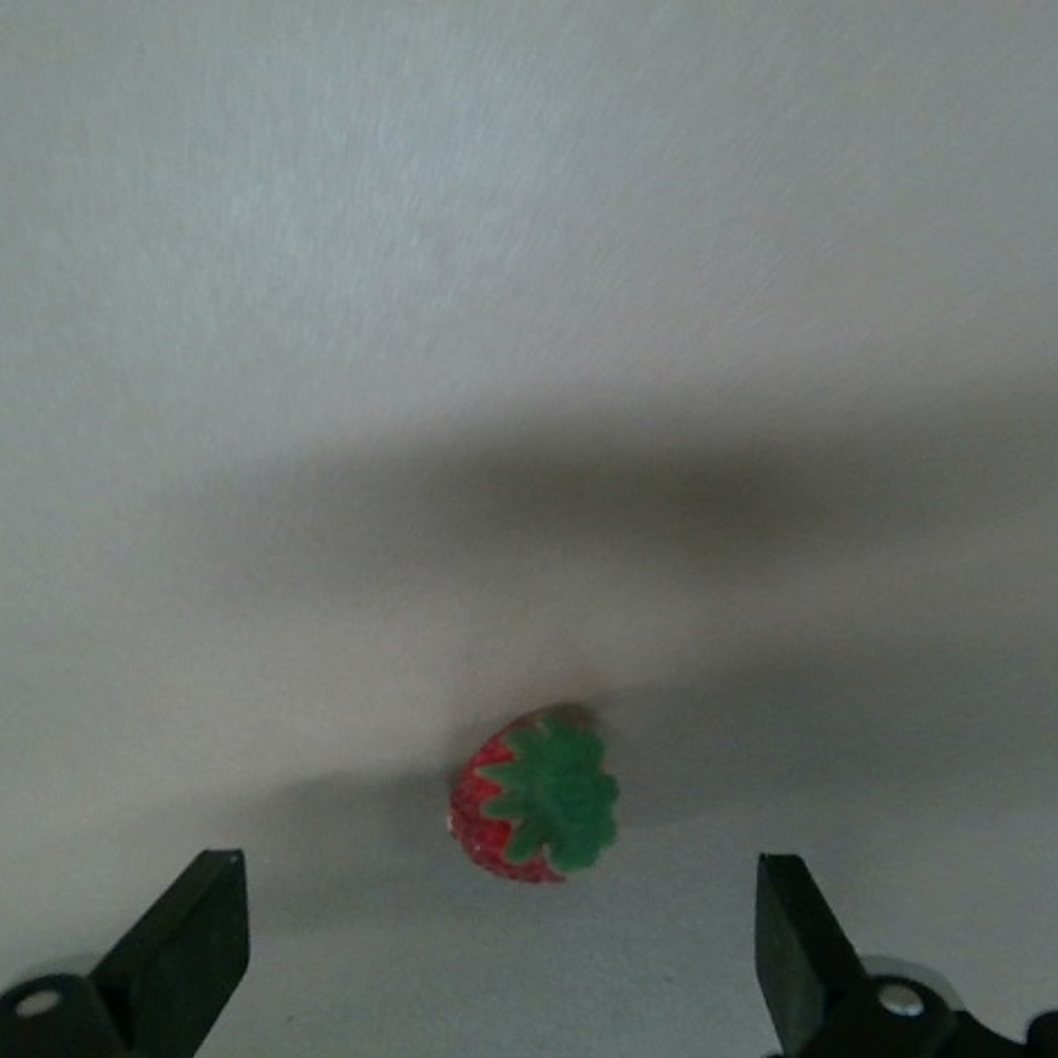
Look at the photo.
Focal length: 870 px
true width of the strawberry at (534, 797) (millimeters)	32
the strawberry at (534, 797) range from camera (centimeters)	17
